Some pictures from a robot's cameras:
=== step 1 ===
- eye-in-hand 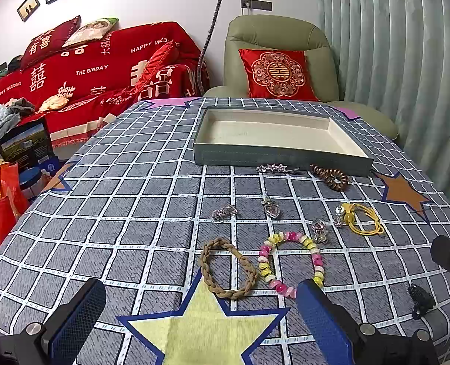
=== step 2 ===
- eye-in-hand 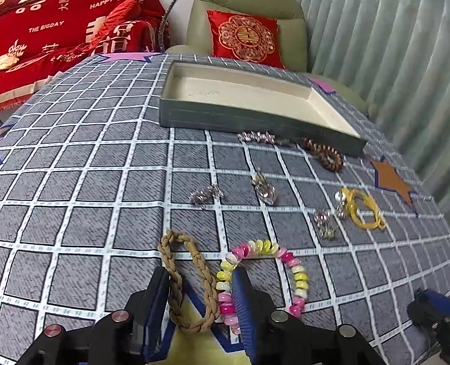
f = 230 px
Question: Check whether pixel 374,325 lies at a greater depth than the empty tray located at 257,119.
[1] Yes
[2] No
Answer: 2

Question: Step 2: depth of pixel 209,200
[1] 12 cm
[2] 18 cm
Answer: 2

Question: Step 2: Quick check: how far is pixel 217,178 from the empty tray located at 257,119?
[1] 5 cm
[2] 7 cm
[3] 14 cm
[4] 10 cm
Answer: 4

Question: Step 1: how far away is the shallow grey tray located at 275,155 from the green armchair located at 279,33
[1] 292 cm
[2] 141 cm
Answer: 2

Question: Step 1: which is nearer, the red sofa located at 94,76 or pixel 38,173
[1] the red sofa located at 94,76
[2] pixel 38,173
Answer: 2

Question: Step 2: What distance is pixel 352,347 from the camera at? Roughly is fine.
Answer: 5 cm

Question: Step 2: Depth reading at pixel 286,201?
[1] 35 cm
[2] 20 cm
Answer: 2

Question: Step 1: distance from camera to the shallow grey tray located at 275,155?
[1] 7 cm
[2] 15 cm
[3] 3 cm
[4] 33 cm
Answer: 4

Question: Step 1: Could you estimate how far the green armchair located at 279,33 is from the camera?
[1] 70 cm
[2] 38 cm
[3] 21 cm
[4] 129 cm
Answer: 4

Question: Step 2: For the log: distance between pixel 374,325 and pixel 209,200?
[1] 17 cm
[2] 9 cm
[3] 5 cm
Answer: 1

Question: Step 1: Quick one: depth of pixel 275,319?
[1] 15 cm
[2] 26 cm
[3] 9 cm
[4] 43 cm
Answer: 1

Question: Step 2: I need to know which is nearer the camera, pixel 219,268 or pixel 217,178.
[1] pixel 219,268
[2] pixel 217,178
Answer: 1

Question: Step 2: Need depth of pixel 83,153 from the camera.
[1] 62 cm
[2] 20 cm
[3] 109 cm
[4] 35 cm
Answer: 2

